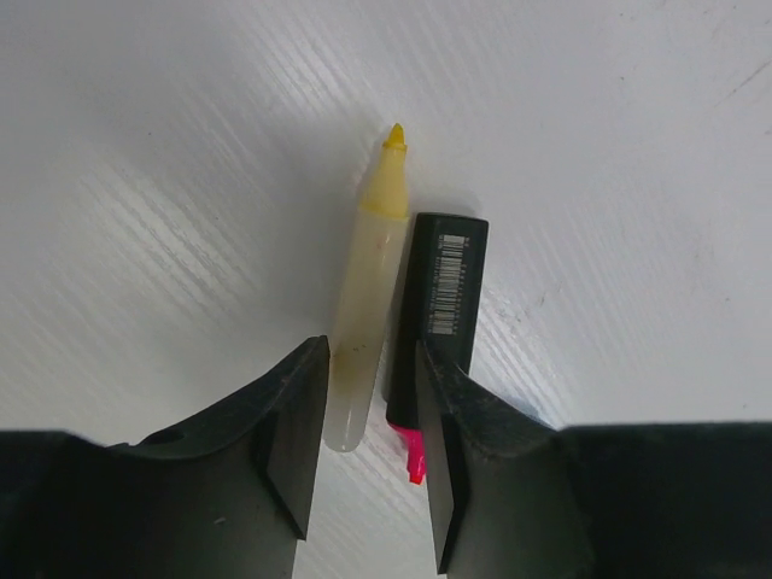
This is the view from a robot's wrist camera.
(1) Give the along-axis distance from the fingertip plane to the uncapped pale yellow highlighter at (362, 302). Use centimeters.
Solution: 1.2 cm
